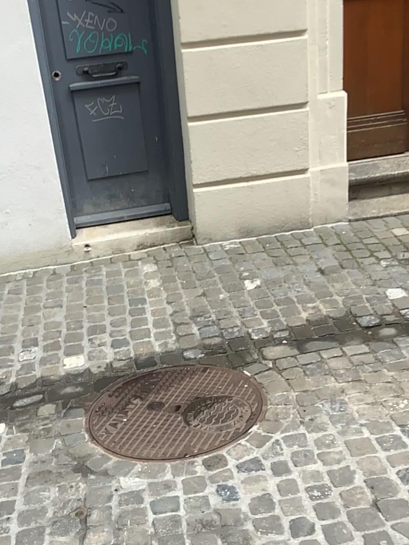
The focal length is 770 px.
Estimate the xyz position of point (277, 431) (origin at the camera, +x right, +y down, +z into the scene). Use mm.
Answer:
(264, 577, 2781)

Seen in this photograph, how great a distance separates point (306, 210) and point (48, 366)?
189 cm

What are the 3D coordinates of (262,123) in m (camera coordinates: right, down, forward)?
(0.32, -0.82, 4.27)

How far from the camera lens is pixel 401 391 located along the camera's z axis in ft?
9.61

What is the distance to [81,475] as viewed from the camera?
2.67m

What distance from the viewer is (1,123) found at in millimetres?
4044

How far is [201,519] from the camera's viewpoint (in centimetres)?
237

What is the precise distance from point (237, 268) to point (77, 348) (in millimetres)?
1028

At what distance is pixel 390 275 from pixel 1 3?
92.4 inches

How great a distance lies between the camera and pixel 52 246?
4405mm

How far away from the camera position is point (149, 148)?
451 cm

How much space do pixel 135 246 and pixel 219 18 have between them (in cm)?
133

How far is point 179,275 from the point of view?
13.5 feet

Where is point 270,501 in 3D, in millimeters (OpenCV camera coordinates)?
(207, 721, 2417)

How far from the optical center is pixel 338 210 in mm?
4630

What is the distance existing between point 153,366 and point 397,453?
119 cm

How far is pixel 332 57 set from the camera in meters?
4.28
